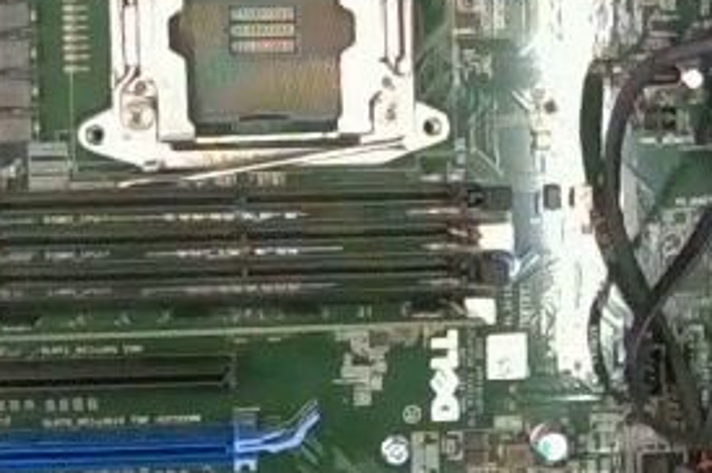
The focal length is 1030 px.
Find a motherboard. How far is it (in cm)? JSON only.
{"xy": [154, 40], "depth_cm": 27.9}
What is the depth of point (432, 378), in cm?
29.5
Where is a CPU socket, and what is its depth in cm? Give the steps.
Position in the image: (263, 37)
Endpoints: (110, 31), (411, 23)
Size in the image = sqrt((411 - 110)**2 + (31 - 23)**2) = 301 px
Physical size ~ 8.3 cm
Distance = focal length * physical size / size in the image = 1030 * 8.3 / 301 = 28.4 cm
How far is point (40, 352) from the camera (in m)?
0.288
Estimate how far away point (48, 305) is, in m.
0.286
